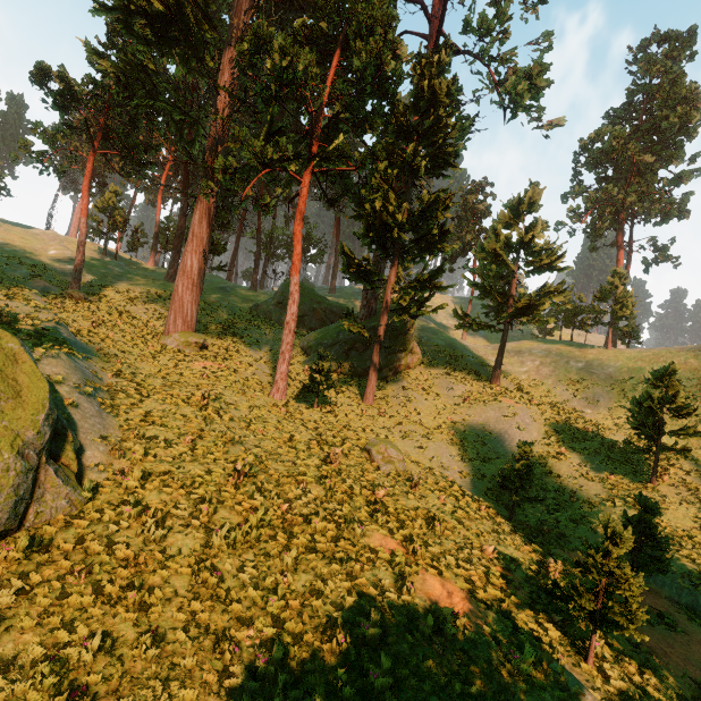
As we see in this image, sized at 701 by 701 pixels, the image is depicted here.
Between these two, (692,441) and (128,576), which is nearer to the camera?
(128,576)

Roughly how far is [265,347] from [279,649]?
84.0 feet

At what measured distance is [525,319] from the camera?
88.1ft

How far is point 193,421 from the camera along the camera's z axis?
575 inches

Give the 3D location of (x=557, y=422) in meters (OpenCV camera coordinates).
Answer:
(14.10, 4.92, 24.83)

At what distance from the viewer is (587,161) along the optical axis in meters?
49.3

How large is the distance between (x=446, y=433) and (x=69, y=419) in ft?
60.6

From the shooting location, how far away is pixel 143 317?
94.9 ft

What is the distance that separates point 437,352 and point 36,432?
107 feet

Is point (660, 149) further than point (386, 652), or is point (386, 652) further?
point (660, 149)

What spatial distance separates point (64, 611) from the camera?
6.86 metres

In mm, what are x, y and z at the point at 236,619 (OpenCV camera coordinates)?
(-2412, 5708, 7640)

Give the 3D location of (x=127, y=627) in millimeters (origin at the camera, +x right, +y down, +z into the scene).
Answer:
(-4300, 5357, 6944)

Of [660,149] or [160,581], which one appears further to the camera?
[660,149]

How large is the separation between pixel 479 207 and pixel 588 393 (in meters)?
30.0

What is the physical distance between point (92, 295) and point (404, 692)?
3362 cm

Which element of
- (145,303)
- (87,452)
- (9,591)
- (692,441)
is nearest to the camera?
(9,591)

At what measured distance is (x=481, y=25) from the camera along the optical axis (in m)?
27.2

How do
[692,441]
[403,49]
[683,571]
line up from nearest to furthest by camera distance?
[683,571] < [403,49] < [692,441]

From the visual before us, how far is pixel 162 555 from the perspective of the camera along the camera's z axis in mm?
8581

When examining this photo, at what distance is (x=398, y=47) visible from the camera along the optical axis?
21754 millimetres

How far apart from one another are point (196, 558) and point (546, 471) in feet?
60.2

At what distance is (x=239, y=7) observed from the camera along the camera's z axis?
25022mm
